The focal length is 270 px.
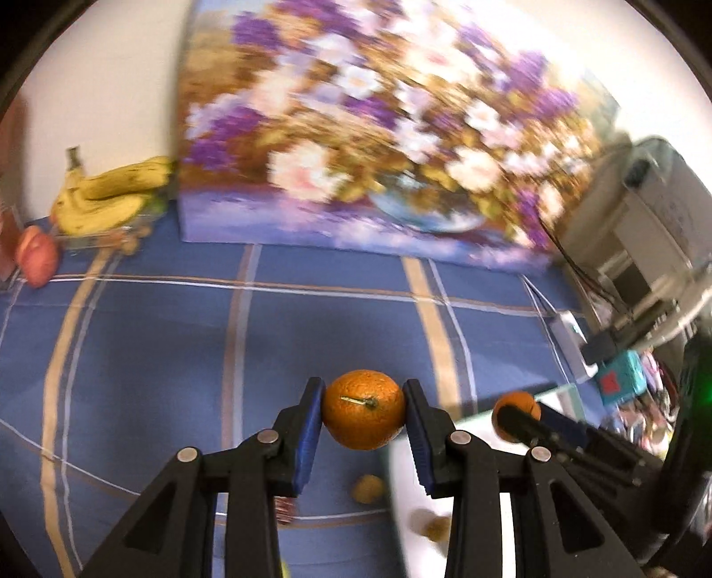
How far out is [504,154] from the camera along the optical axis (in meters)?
0.267

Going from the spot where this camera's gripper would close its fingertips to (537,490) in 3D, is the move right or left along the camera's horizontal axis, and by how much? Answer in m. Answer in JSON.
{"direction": "right", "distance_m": 0.045}

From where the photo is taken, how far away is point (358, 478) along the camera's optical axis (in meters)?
0.200

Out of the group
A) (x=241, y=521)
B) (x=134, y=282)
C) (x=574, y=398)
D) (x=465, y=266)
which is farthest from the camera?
(x=465, y=266)

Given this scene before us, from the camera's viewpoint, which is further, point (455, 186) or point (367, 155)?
point (455, 186)

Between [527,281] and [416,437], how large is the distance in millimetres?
454

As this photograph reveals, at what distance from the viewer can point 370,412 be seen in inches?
3.86

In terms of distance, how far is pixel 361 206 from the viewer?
302 mm

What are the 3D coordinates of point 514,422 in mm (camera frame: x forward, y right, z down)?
(128, 87, 62)

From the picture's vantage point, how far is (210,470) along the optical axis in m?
0.061

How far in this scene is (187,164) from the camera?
221mm

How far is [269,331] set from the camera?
251 mm

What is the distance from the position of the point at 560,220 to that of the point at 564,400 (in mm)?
286

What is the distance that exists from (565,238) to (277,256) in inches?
23.86

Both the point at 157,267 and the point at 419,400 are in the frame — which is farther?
the point at 157,267

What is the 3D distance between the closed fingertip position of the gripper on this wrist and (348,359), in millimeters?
128

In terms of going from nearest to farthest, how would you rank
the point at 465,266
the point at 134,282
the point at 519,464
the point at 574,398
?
the point at 519,464 → the point at 134,282 → the point at 574,398 → the point at 465,266

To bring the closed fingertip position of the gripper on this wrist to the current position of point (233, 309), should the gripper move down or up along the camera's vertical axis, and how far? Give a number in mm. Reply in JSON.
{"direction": "up", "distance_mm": 38}

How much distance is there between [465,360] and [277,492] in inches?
10.43

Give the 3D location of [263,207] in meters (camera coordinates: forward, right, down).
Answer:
(0.280, -0.109, -0.120)

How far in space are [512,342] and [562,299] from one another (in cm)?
23.9

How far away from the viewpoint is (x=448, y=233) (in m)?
0.345

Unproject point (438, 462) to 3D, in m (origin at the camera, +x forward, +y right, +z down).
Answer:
(0.067, 0.022, 0.043)

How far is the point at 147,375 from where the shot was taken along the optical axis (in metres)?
0.191

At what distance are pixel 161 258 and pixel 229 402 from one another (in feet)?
0.659

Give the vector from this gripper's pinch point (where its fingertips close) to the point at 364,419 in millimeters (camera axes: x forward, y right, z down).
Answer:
(-33, 2, 5)

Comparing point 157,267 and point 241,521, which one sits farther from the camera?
point 157,267
